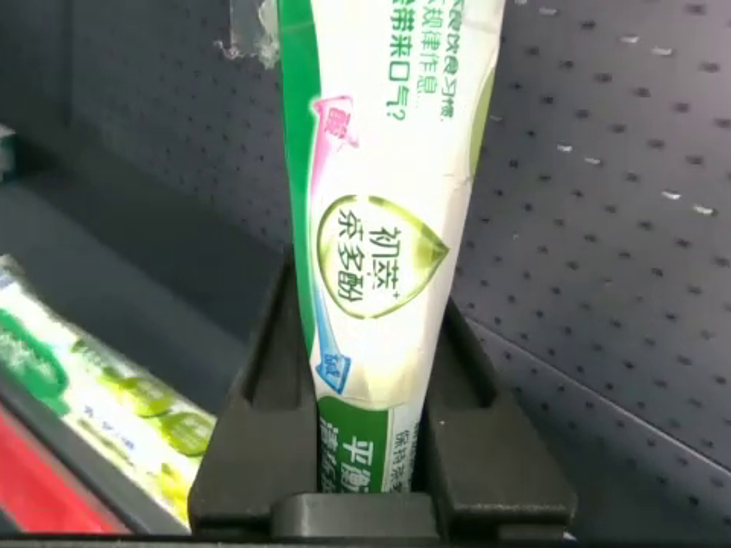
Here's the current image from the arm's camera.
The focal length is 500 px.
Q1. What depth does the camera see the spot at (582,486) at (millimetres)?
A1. 407mm.

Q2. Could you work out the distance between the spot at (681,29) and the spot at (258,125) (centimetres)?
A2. 33.3cm.

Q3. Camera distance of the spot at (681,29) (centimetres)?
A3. 32.0cm.

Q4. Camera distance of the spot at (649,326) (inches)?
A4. 15.4in.

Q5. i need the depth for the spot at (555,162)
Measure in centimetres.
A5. 37.6cm.

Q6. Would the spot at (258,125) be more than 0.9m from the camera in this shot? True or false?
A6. False.

